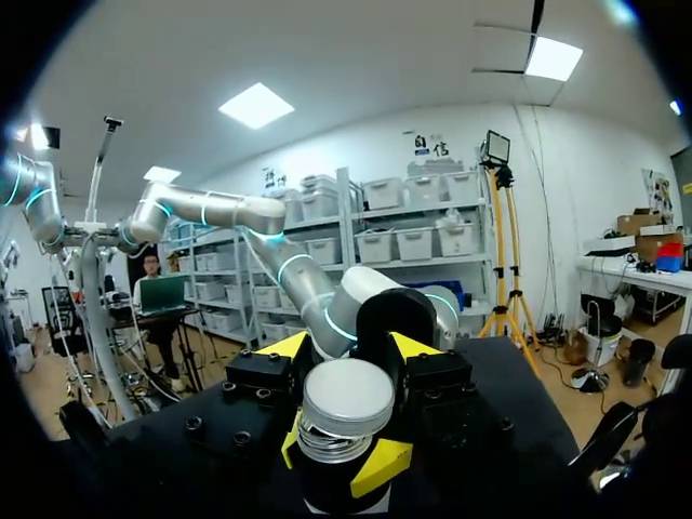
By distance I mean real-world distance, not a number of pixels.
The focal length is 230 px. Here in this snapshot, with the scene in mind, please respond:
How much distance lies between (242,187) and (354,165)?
1727 mm

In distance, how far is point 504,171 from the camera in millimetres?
1392

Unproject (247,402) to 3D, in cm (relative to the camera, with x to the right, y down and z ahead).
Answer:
(-4.2, 5.7, 7.1)

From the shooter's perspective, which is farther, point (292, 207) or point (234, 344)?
point (234, 344)

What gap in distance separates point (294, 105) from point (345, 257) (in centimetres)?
169.0

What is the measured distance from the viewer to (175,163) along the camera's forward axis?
2504mm

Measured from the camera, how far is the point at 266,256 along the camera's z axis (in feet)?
1.727

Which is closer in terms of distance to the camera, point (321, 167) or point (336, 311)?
point (336, 311)

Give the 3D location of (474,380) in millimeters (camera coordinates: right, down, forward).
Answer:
(257, 255, 381)

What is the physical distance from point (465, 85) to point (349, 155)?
4.927 ft

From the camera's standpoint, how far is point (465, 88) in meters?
1.579

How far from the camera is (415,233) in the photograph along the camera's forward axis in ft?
5.309

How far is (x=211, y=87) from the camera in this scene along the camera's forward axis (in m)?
1.332

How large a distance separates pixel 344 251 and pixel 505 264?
1483mm

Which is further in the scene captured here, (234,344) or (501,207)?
(234,344)

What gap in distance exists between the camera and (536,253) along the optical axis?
167.3 cm

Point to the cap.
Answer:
(347, 397)

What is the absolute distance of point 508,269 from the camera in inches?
69.02
